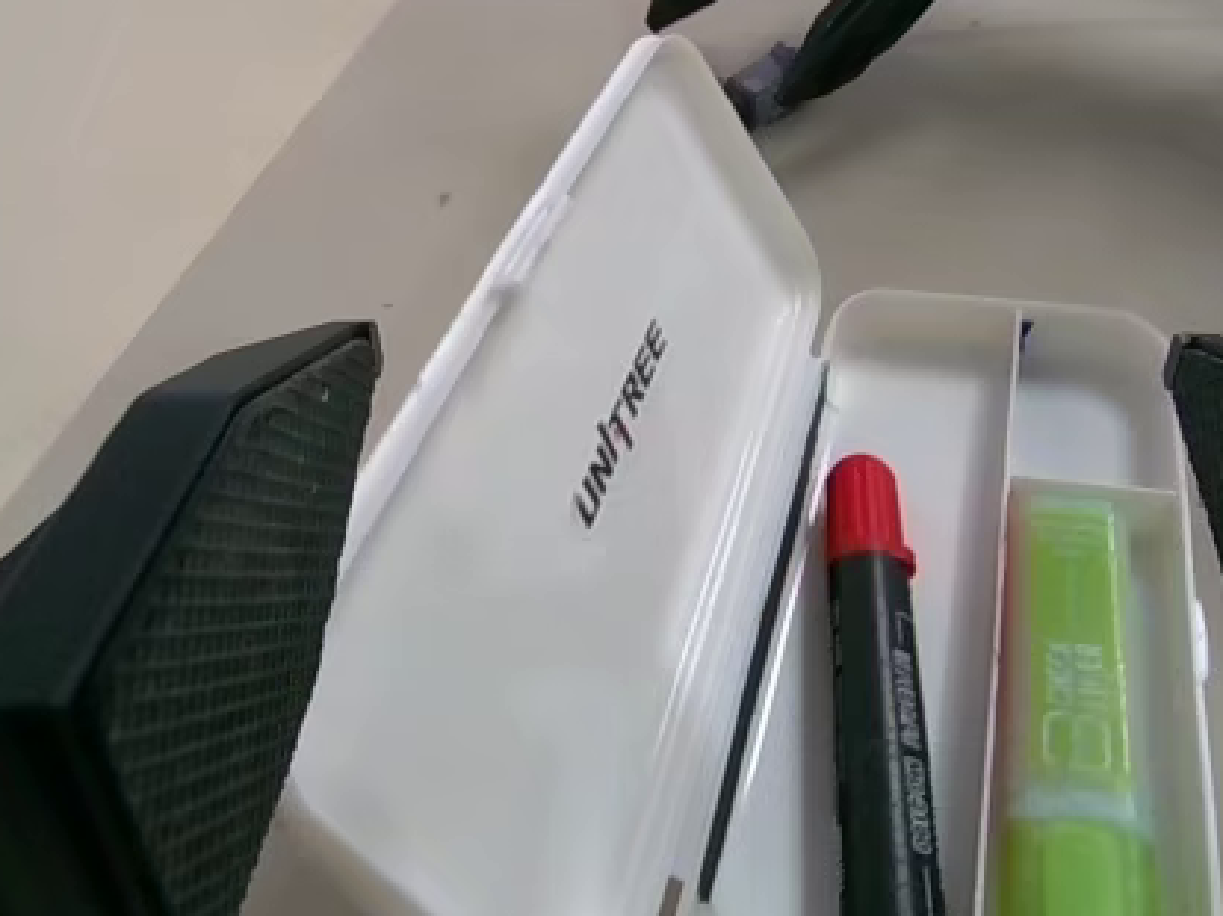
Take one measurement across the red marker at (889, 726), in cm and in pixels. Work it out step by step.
True size ≈ 1.7 cm
Endpoints: (835, 729), (927, 725)
Apparent size = √((927 - 835)² + (729 - 725)²) = 92 px
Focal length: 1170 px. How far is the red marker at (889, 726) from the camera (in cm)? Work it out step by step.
Depth = focal length · true size / apparent size = 1170 · 1.7 / 92 = 21.6 cm
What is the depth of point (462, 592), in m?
0.177
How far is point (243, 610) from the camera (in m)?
0.073
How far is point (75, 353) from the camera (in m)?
0.355
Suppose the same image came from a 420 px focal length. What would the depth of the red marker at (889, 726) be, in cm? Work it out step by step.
Depth = focal length · true size / apparent size = 420 · 1.7 / 92 = 7.8 cm
